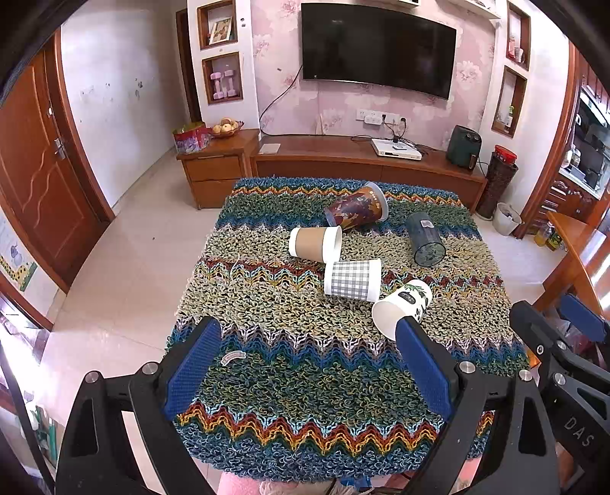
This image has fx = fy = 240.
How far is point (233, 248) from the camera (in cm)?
46.2
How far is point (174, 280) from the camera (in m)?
1.22
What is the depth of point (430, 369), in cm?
7.3
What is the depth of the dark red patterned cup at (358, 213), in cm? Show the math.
Real span ~ 7.0 cm
Edge pixels: (348, 195), (365, 225)
Span in the image = sqrt((365 - 348)**2 + (225 - 195)**2) = 34 px
Distance from the camera = focal length * real span / span in the image = 240 * 7.0 / 34 = 49.4 cm
